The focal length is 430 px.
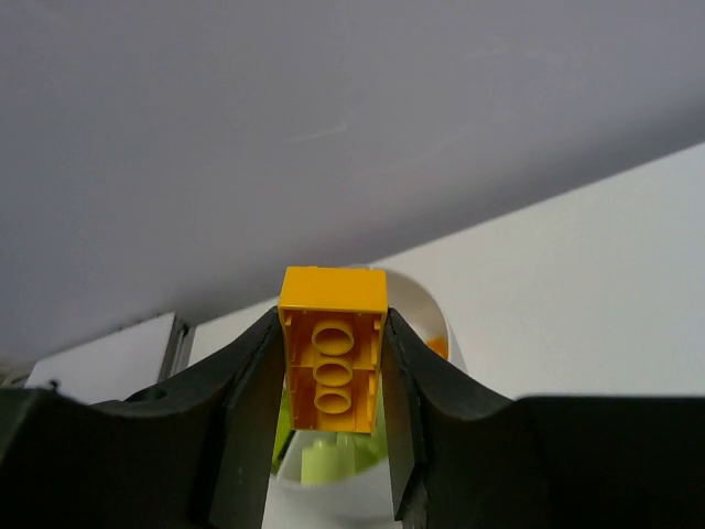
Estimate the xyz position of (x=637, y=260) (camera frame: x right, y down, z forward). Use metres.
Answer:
(0.218, -0.008, 0.328)

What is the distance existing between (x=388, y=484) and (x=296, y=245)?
11.78 inches

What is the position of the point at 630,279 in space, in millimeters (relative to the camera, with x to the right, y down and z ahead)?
(208, 6, 320)

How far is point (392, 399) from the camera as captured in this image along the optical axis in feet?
0.34

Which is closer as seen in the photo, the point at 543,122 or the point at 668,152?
the point at 543,122

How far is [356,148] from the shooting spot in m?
0.40

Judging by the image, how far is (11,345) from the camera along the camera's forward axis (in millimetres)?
558

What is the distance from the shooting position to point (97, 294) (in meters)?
0.51

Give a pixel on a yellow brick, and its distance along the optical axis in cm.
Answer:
(332, 369), 14.0 cm

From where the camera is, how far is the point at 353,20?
0.33 metres

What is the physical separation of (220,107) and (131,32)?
81mm

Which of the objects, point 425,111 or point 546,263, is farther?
point 425,111

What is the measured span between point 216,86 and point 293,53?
70mm

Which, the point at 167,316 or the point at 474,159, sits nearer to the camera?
the point at 474,159

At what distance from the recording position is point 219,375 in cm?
8.7

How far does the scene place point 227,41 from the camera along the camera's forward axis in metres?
0.33

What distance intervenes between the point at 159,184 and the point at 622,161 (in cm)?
46.1

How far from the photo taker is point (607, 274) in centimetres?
33.0
